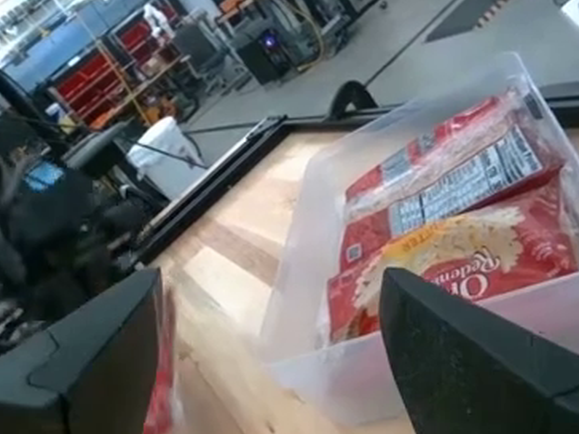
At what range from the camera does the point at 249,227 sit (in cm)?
63.4

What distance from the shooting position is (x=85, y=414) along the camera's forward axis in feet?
0.22

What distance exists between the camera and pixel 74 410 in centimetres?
6.3

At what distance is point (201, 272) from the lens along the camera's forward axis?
0.62m

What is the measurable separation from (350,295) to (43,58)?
474.2 cm

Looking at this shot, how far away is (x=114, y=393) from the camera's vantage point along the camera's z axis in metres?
0.08

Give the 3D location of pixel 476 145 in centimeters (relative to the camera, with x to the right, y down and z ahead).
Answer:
(12.4, -4.8, 36.4)

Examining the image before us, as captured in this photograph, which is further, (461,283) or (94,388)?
(461,283)

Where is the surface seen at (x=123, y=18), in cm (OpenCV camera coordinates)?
(-151.9, -181.9, 451.8)

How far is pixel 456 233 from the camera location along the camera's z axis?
30.5 centimetres

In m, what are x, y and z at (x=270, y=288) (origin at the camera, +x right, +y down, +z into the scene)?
(-0.020, 0.067, 0.494)

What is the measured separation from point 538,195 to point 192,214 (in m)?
0.56

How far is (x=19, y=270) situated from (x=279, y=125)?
21.05 inches

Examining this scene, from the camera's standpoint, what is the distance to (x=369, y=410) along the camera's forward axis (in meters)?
0.30

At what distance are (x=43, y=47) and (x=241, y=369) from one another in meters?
4.68

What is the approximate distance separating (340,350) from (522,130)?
0.616 ft

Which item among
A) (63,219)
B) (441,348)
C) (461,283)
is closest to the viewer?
(441,348)

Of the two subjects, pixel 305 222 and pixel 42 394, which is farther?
pixel 305 222

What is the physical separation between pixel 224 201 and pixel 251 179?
0.05 metres

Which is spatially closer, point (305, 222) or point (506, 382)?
point (506, 382)

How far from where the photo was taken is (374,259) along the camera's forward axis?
34.3 centimetres

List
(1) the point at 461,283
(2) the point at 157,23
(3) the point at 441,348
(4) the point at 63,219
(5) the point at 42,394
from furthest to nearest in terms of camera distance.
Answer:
(2) the point at 157,23 > (4) the point at 63,219 > (1) the point at 461,283 > (3) the point at 441,348 > (5) the point at 42,394

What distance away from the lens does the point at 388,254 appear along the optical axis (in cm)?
32.8
